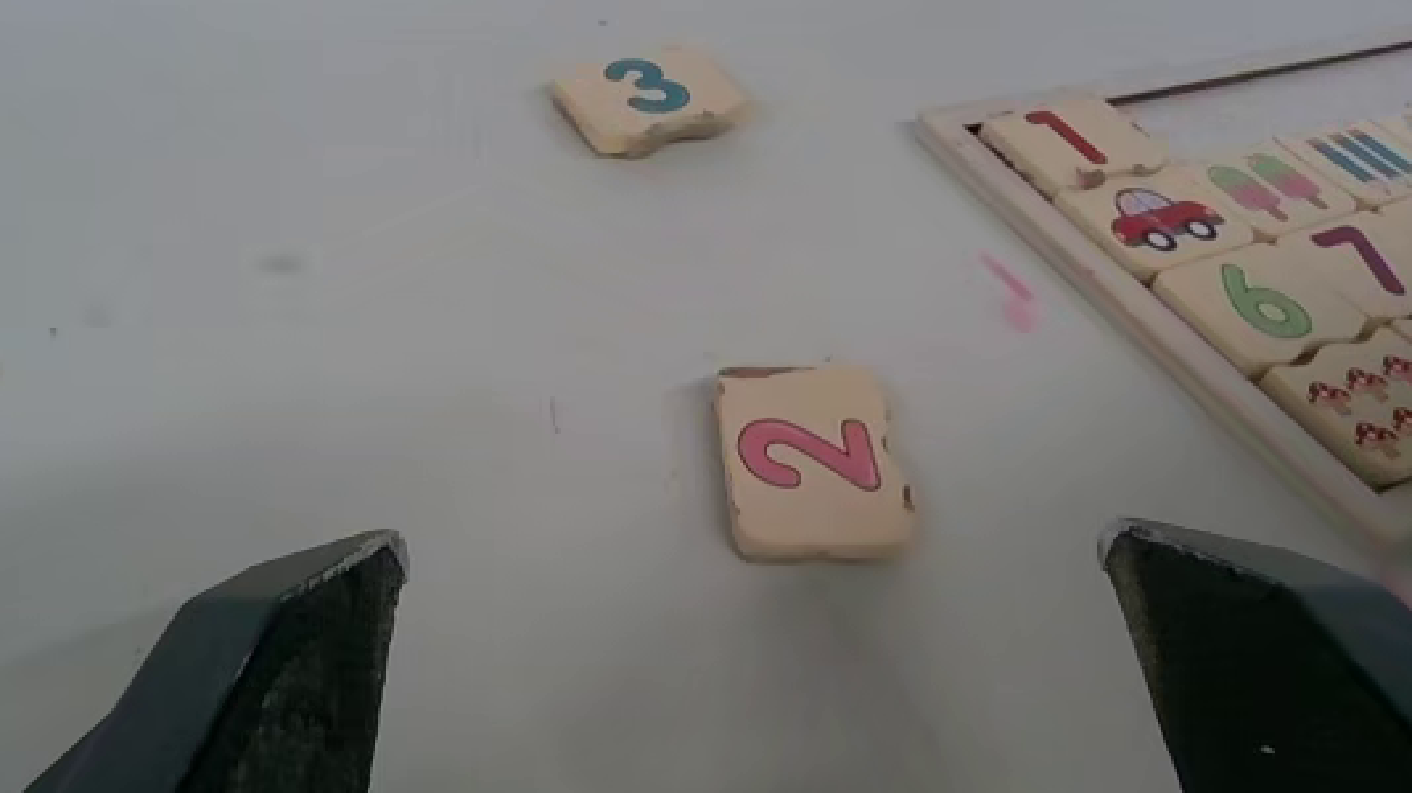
With col = int(2 * x / width), which index would the puzzle board at pixel x=1315, y=117 get, column 0 or column 1?
column 1

Would tapping the puzzle board at pixel x=1315, y=117 from the right move it closer to the middle of the image?
yes

